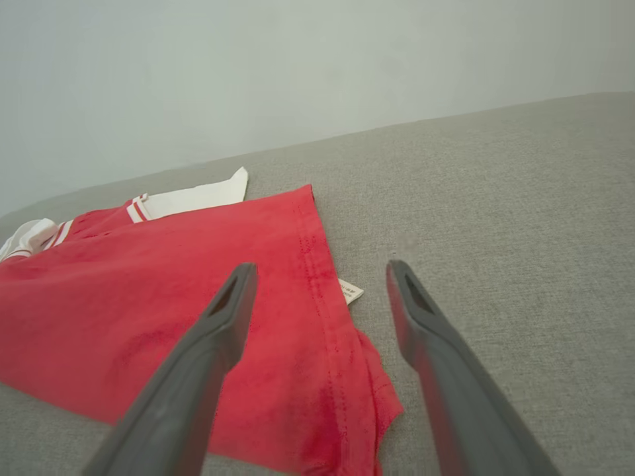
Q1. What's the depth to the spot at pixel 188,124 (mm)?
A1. It's roughly 684 mm from the lens.

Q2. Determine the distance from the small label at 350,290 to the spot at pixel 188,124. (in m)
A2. About 0.625 m.

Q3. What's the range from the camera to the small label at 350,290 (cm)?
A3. The small label at 350,290 sits about 20.2 cm away.

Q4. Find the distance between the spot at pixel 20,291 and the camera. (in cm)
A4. Looks like 23.8 cm.

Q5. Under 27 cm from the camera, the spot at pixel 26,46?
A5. No.

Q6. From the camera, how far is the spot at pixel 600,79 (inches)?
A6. The camera is 21.0 in from the spot at pixel 600,79.

